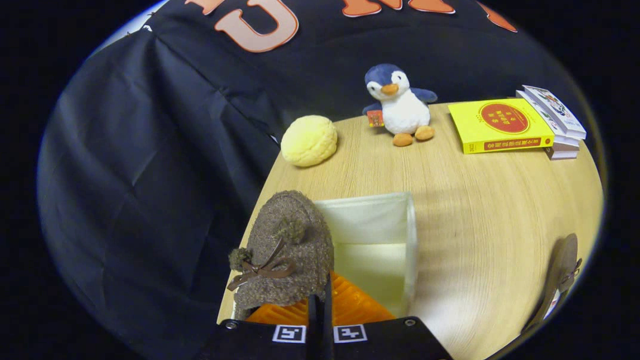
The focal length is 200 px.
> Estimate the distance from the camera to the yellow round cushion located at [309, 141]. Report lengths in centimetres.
47.1 cm.
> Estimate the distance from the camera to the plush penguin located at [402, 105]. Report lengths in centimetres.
37.9 cm.
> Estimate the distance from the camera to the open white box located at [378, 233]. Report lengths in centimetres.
25.1 cm.
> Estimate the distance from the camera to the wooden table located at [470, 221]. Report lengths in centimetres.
25.3 cm.
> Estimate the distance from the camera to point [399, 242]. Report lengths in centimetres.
25.7 cm.
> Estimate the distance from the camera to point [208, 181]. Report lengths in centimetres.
78.6 cm.
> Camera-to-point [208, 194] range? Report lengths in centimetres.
76.8 cm.
